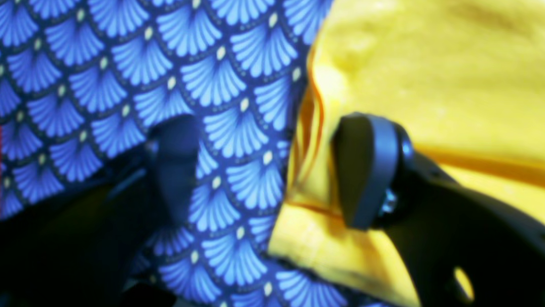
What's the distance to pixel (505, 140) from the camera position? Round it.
10 centimetres
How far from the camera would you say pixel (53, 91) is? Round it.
14 centimetres
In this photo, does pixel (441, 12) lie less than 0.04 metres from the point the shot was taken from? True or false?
false
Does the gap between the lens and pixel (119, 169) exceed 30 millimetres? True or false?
true
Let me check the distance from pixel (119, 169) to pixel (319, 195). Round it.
7 centimetres
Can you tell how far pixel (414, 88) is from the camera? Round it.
10 centimetres
